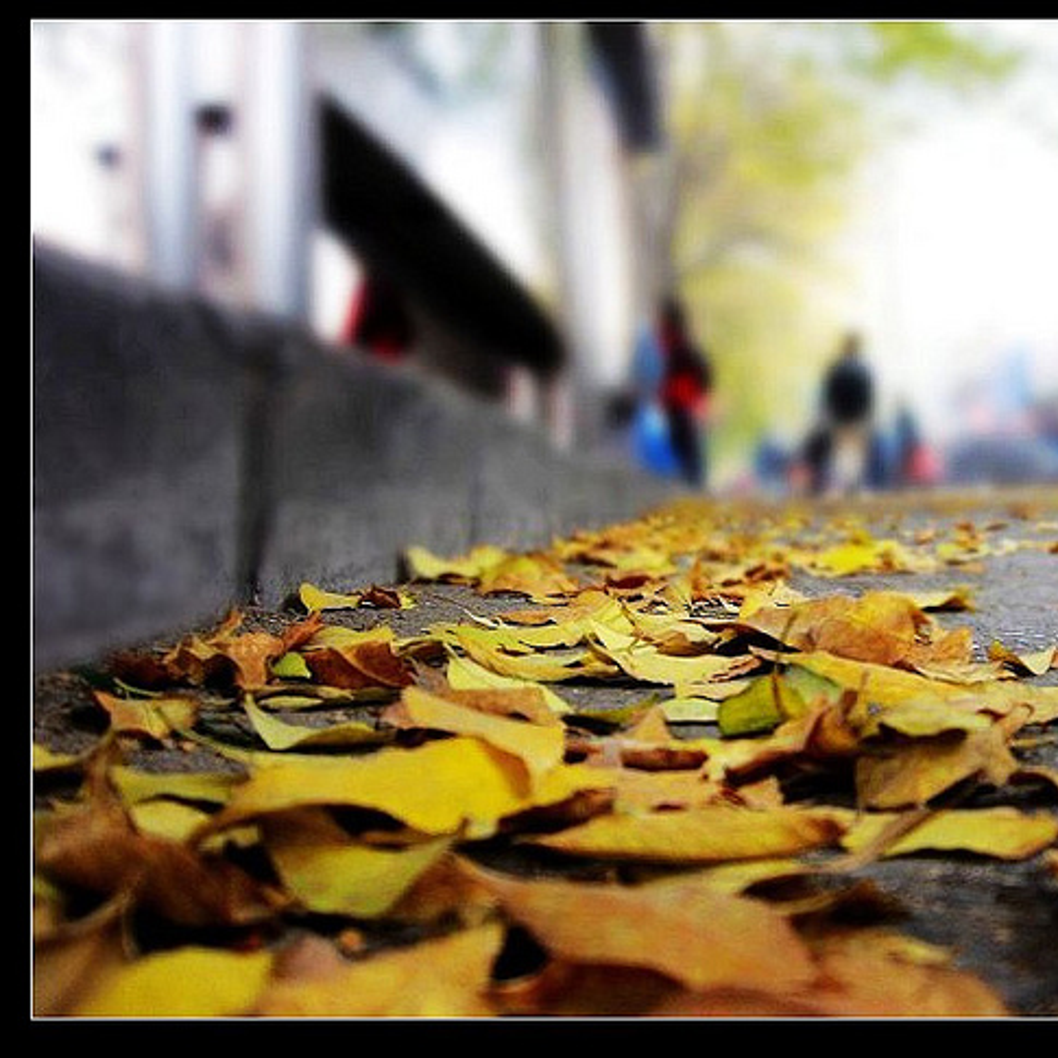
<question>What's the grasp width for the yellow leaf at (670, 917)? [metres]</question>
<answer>approximately 0.033 metres</answer>
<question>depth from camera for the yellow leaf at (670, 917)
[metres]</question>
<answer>approximately 0.345 metres</answer>
